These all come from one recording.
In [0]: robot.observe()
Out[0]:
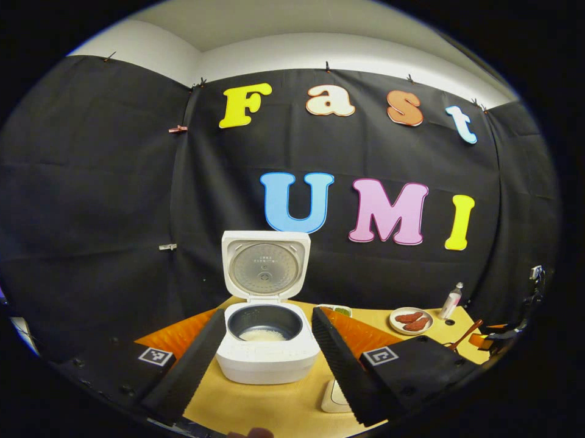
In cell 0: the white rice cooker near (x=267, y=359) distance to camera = 27.9 centimetres
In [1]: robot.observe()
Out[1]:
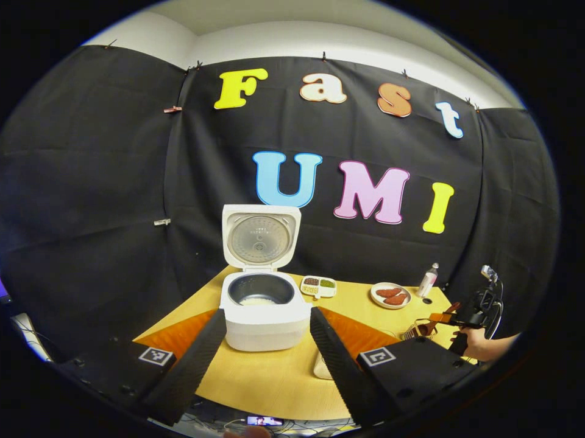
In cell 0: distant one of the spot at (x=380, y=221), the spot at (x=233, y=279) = the spot at (x=380, y=221)
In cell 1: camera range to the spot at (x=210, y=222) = 98.5 centimetres
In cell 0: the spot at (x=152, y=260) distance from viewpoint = 77.3 centimetres
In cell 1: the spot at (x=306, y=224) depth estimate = 93.5 centimetres
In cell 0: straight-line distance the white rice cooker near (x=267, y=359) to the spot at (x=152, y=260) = 82.6 centimetres
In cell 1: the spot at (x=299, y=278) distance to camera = 89.1 centimetres
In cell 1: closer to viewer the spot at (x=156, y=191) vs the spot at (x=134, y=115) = the spot at (x=134, y=115)
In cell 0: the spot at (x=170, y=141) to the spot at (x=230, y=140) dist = 35.6 centimetres
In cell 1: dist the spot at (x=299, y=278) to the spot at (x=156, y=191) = 89.7 centimetres
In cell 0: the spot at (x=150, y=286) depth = 74.0 centimetres
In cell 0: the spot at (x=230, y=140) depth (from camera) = 86.0 centimetres
